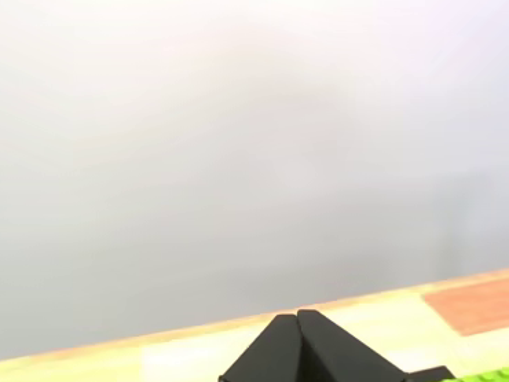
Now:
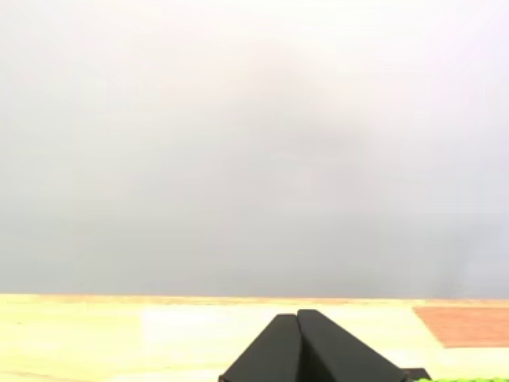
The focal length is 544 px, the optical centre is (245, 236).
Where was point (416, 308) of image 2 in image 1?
[425, 295]
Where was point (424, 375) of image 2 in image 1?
[446, 375]
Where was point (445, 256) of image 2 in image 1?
[443, 216]
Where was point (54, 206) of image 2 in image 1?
[38, 240]
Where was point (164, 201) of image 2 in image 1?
[149, 214]
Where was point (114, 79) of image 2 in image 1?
[74, 99]
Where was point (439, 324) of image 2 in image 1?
[452, 310]
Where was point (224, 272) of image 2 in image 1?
[224, 274]
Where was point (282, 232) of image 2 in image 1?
[275, 223]
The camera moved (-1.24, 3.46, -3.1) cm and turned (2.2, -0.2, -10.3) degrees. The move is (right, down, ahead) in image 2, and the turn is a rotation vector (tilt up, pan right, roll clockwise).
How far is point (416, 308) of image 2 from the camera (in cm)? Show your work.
Match in image 1: (425, 295)
Lens distortion: small
Without the rotation = (425, 295) rotated by (-2.2, 0.2, 10.3) degrees = (413, 348)
Parallax in y = 348 - 308 = 40 px
Pixels from centre = 348 - 236 = 112 px
Depth = (focal length · move down - pixels from centre · move ahead) / parallax = (544 · 3.46 - 112 · (-3.1)) / 40 = (1882.24 - (-347.2)) / 40 = 2229.44 / 40 = 55.7 cm
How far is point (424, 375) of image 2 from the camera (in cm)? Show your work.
Match in image 1: (446, 375)
Lens distortion: small
Without the rotation = (446, 375) rotated by (-2.2, 0.2, 10.3) degrees = (420, 432)
Parallax in y = 432 - 375 = 57 px
Pixels from centre = 432 - 236 = 196 px
Depth = (focal length · move down - pixels from centre · move ahead) / parallax = (544 · 3.46 - 196 · (-3.1)) / 57 = (1882.24 - (-607.6)) / 57 = 2489.84 / 57 = 43.7 cm
